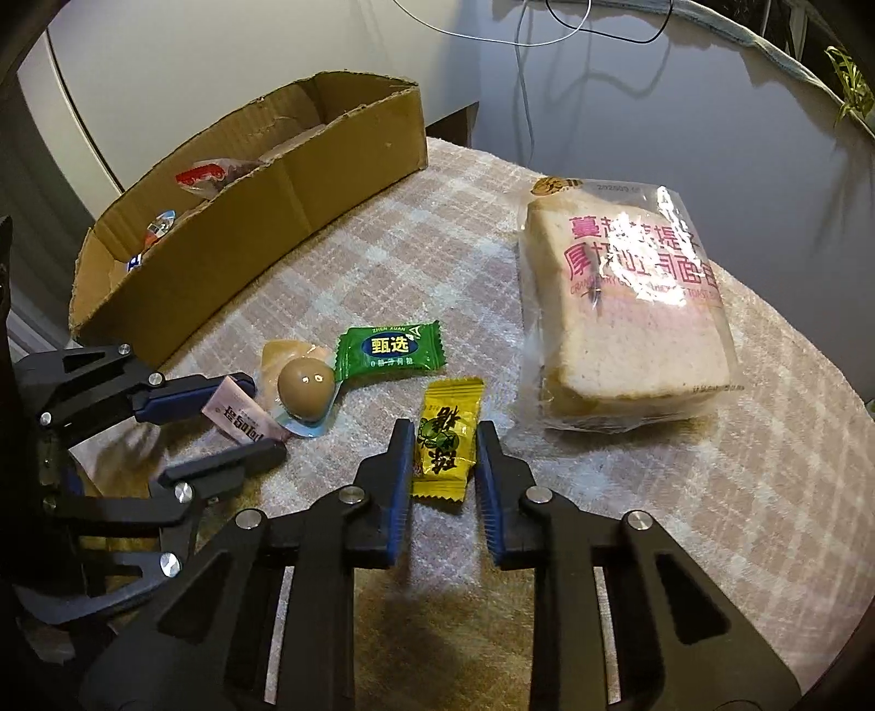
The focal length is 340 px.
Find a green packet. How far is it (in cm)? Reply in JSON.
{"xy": [411, 347], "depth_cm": 14.0}
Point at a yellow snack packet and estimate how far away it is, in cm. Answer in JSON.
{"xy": [451, 408], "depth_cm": 12.2}
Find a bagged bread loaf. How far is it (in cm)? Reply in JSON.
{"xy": [627, 329], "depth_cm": 10.4}
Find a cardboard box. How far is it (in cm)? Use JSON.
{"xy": [360, 127], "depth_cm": 15.4}
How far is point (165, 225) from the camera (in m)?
0.194
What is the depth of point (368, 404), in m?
0.136
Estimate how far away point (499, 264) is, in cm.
16.7
